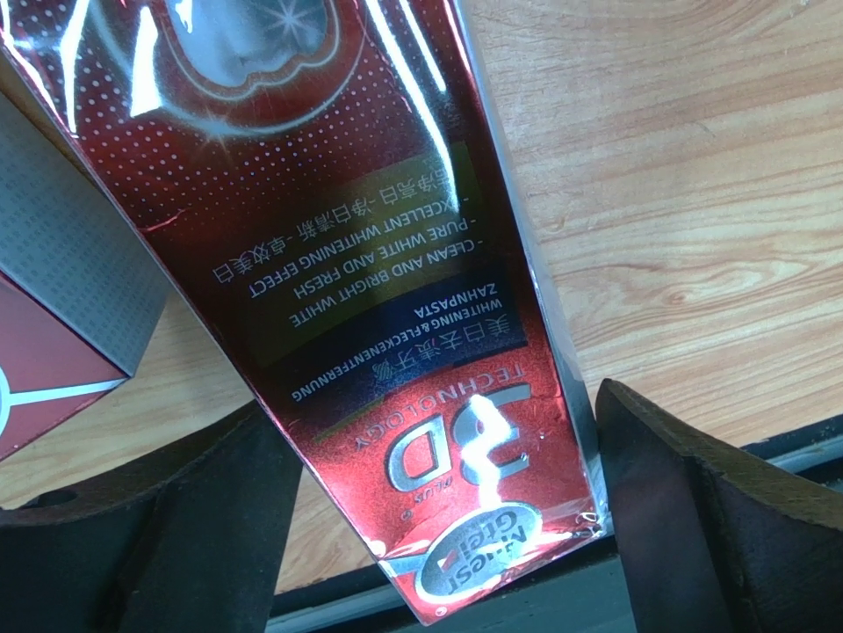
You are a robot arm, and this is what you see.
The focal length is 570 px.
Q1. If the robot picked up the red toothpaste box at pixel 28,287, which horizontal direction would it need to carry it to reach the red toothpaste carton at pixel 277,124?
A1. right

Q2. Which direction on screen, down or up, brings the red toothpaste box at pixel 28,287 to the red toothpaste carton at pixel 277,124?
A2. up

